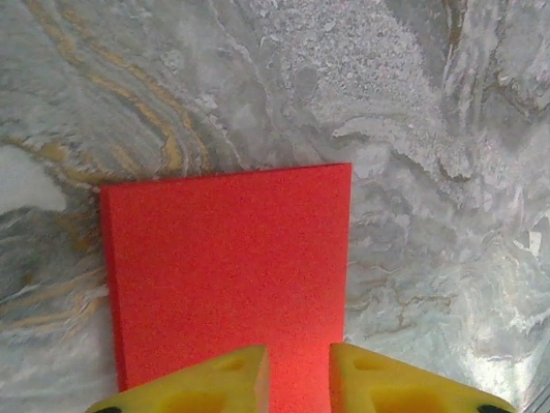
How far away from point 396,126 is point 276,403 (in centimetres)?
13.0

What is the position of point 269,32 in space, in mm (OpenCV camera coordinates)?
(-2, -57, 134)

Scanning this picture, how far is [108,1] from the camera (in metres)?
0.104

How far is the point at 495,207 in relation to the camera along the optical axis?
0.267 metres

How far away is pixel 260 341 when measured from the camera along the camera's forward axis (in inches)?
5.83

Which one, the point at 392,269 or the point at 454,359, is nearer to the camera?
the point at 392,269

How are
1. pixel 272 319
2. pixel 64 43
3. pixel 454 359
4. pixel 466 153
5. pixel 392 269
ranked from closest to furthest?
pixel 64 43 → pixel 272 319 → pixel 392 269 → pixel 466 153 → pixel 454 359

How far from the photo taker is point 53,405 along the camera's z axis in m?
0.116

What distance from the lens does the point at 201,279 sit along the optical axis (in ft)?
0.420

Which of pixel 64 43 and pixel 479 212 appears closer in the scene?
pixel 64 43

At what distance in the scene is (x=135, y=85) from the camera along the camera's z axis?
0.369 ft

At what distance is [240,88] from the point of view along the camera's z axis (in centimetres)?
13.2

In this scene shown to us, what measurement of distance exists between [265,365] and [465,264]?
0.705 ft

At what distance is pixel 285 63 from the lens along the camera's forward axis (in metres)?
0.141

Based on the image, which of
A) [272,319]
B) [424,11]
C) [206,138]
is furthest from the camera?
[424,11]

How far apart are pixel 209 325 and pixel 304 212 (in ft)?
0.169

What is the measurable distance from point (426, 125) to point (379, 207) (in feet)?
0.162

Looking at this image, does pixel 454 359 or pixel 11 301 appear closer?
pixel 11 301

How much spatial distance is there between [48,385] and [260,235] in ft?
0.246

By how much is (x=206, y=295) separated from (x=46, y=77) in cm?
7.5

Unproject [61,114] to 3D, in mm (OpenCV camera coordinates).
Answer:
(-53, -23, 103)

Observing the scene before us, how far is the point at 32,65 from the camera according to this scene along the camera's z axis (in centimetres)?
9.7

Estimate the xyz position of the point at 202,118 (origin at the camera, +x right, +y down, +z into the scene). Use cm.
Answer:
(-2.2, -2.7, 12.6)
